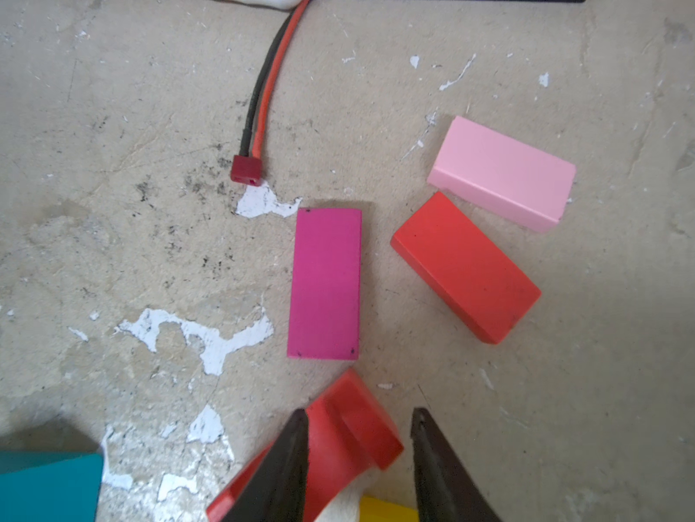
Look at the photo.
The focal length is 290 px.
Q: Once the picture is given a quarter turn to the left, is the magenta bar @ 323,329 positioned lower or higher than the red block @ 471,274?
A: lower
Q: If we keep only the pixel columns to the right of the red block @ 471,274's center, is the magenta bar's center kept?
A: no
